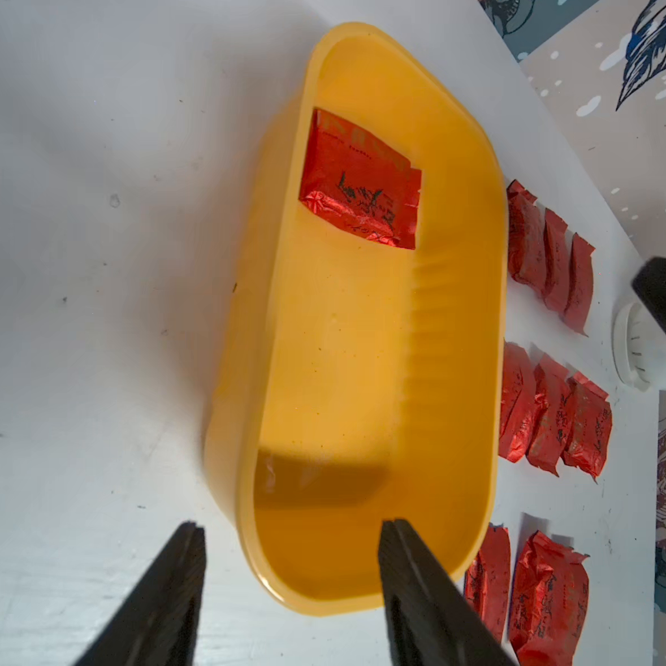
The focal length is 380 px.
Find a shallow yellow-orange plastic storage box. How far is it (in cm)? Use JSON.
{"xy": [353, 436], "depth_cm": 23.6}
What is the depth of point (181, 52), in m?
0.195
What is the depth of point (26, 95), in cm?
15.6
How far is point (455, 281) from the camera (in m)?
0.257
